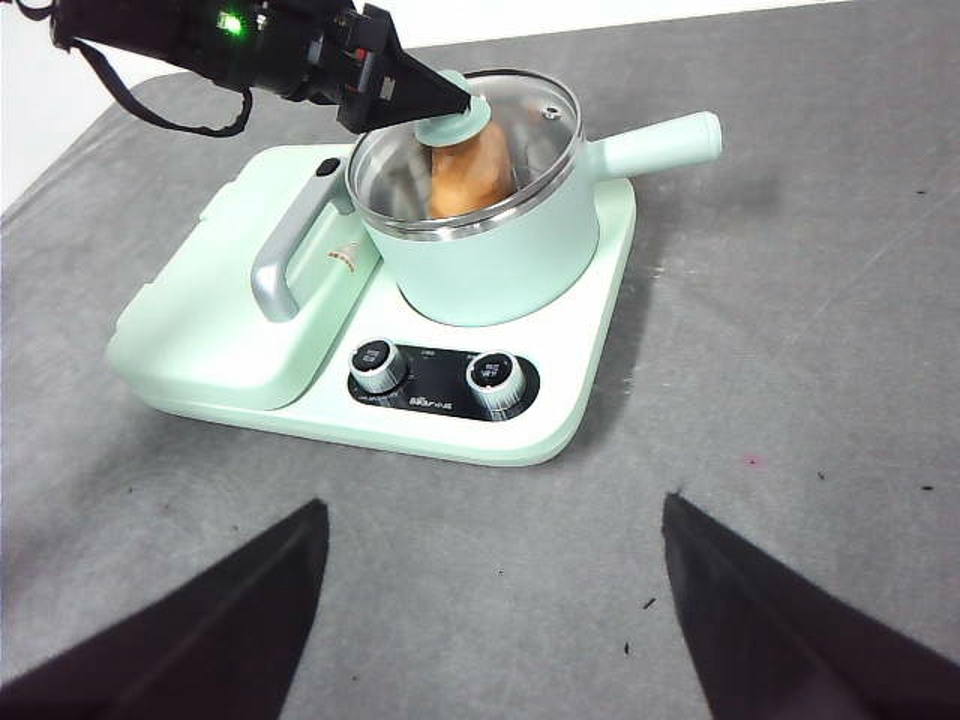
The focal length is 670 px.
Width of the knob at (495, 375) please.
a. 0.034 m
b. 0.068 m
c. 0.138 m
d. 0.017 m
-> a. 0.034 m
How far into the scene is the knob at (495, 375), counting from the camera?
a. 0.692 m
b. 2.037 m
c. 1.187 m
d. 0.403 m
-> d. 0.403 m
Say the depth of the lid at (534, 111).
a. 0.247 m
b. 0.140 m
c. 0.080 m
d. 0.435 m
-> d. 0.435 m
